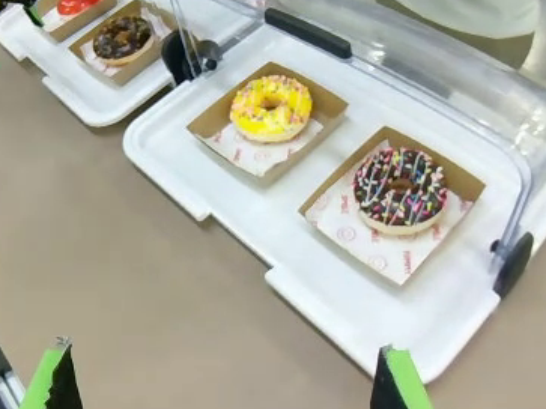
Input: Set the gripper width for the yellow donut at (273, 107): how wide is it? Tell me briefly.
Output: 9.0cm or so.
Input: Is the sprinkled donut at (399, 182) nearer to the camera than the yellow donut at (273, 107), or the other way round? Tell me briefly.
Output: Looks like the sprinkled donut.
